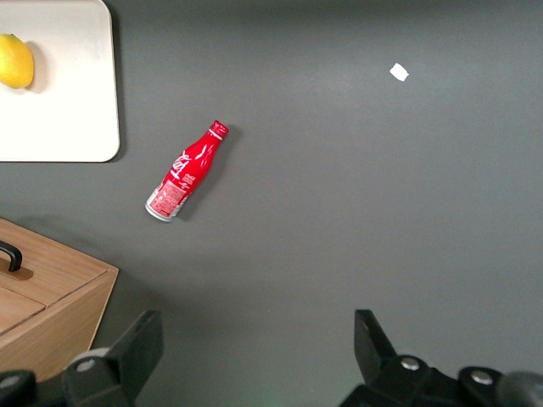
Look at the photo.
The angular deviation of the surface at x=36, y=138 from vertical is 90°.
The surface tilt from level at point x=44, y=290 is 85°.
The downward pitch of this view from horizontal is 82°.
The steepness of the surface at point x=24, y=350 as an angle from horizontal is 88°.
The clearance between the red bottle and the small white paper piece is 286 millimeters.
